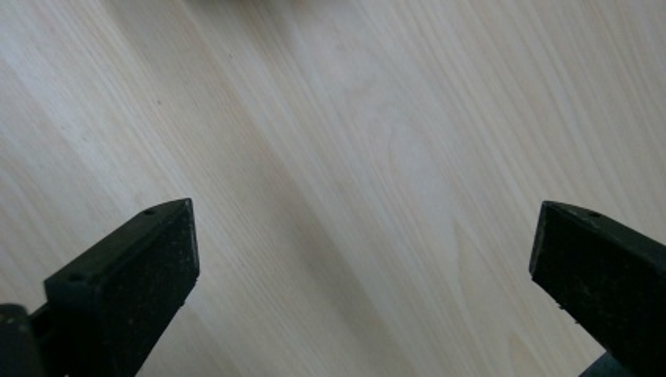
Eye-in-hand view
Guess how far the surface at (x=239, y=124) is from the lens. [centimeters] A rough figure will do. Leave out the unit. 18
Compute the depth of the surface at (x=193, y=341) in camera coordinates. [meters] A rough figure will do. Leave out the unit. 0.18
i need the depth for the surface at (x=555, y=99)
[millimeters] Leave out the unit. 223
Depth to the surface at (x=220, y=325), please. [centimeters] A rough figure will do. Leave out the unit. 18
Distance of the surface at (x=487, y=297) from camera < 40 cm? yes
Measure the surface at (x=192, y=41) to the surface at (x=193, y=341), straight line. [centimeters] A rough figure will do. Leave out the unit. 16
